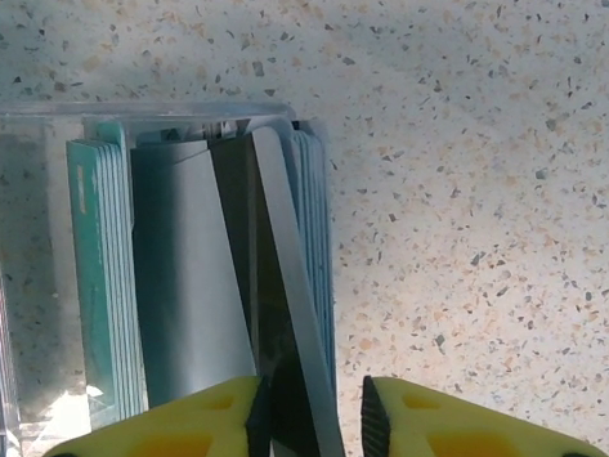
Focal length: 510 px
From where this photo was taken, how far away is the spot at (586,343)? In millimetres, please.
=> It's 189mm away.
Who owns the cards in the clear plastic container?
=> I can't tell from the photo who owns the cards.
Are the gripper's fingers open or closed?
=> Open
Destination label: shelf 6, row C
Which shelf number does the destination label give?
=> Shelf 6
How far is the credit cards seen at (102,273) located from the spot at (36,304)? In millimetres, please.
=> Around 72mm.
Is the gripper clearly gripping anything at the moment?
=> No, nothing clearly gripped
